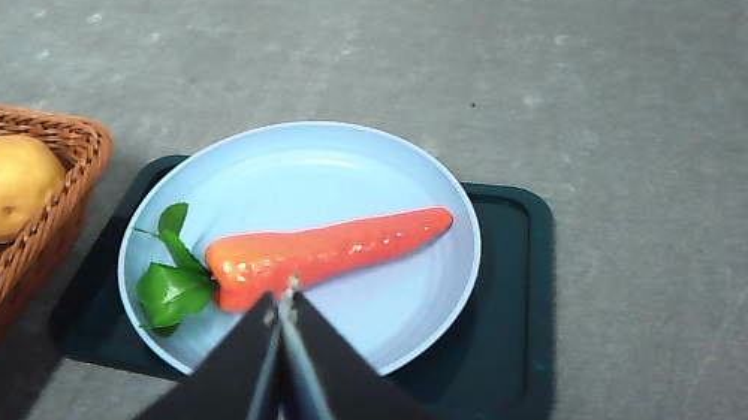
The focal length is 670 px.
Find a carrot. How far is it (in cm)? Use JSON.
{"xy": [250, 263], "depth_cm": 34.6}
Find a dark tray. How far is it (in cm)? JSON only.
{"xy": [483, 378], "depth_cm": 32.8}
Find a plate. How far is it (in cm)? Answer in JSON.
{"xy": [301, 174], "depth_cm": 43.6}
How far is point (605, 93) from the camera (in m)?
0.478
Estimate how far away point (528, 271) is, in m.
0.368
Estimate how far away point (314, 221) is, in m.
0.409
